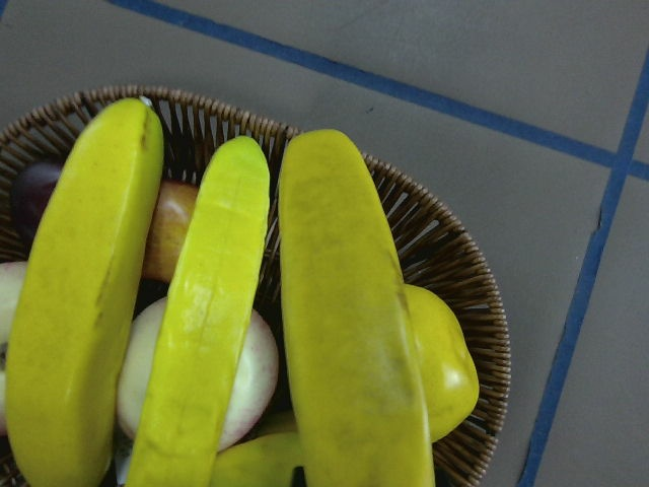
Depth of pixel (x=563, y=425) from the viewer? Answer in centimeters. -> 28.3
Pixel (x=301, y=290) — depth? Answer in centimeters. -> 13.9
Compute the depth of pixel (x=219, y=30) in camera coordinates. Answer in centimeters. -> 29.2
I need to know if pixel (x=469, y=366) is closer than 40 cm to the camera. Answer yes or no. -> Yes
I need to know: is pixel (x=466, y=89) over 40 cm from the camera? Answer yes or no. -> No
